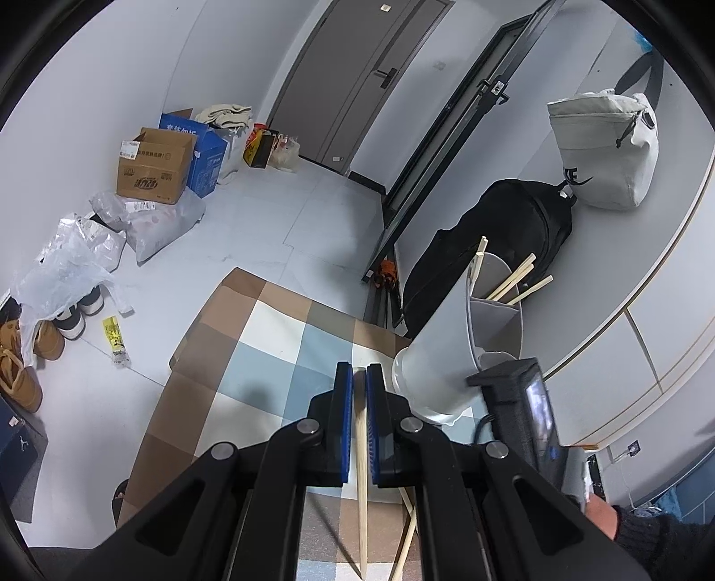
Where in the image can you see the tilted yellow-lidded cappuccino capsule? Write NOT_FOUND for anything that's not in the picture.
NOT_FOUND

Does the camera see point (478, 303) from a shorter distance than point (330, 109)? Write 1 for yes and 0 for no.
1

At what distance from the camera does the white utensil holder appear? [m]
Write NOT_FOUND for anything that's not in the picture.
0.242

